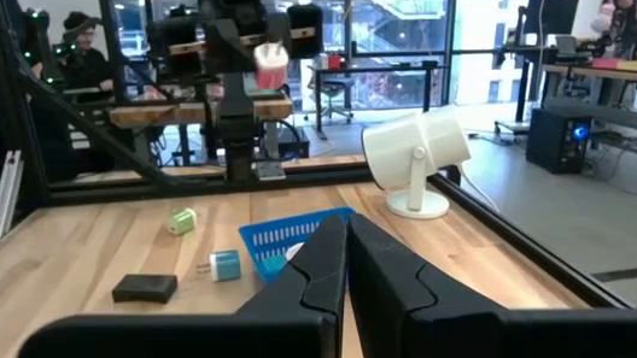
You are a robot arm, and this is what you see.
**Question:** If I drew a straight line from the surface at column 276, row 112 to the surface at column 489, row 42, how long would it be? (in meters)
**Answer:** 3.65 m

**Question:** How far from the camera would you say the surface at column 223, row 226 is? (in meters)
**Answer:** 0.61 m

**Question:** Between the surface at column 407, row 239 and the surface at column 223, row 226, what's the distance? (in meters)
**Answer:** 0.28 m

**Question:** What's the straight distance from the surface at column 545, row 110 over to the surface at column 508, row 162? (in meters)
**Answer:** 0.52 m

**Question:** Compute the depth of the surface at column 508, row 162 in camera coordinates. (in meters)
**Answer:** 3.41 m

**Question:** Which has the lower depth value, the surface at column 489, row 42 or the surface at column 545, row 110?
**Answer:** The surface at column 545, row 110

**Question:** Depth of the surface at column 407, row 239 from the viewer? (in meters)
**Answer:** 0.56 m

**Question:** What's the extra depth of the surface at column 364, row 40 beyond the surface at column 276, row 112? (in meters)
**Answer:** 2.55 m

